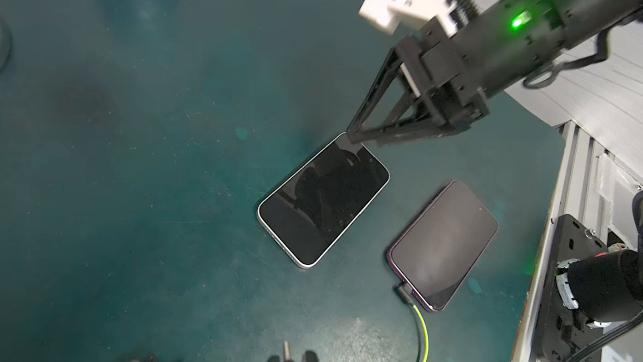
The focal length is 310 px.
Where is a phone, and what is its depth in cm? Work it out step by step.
Pixel: (307, 213)
Edge pixels: (298, 171), (349, 224)
Size in pixels = sqrt((349 - 298)^2 + (224 - 171)^2) = 74 px
Real size: about 7.1 cm
Distance = focal length * real size / size in pixels = 310 * 7.1 / 74 = 29.7 cm
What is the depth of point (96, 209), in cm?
24.3
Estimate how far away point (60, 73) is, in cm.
28.0
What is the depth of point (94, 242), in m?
0.234
